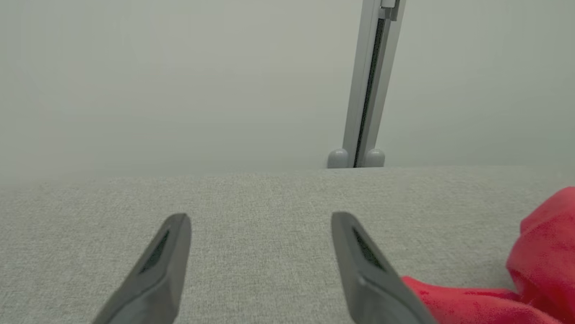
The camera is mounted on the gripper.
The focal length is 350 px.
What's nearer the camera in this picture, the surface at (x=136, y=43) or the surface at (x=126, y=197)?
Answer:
The surface at (x=126, y=197).
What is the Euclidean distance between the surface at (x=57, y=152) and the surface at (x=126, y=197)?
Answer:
Approx. 44.0 centimetres.
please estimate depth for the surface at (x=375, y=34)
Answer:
Approx. 62.8 centimetres.
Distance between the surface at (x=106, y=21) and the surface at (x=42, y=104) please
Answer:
Approx. 18.9 centimetres.
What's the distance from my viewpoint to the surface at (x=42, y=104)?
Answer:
Approx. 59.8 centimetres.
